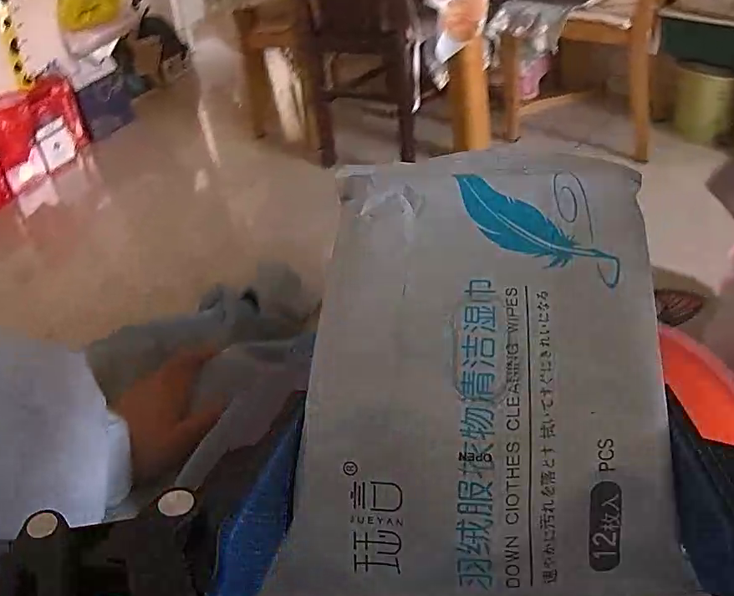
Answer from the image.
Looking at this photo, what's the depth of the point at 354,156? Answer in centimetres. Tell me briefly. The camera is 155.5 centimetres from the point at 354,156.
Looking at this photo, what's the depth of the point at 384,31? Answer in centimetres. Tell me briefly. The camera is 113.7 centimetres from the point at 384,31.
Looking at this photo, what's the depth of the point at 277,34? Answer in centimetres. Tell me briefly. The camera is 151.0 centimetres from the point at 277,34.
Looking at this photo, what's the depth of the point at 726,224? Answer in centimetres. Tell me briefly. The camera is 102.3 centimetres from the point at 726,224.
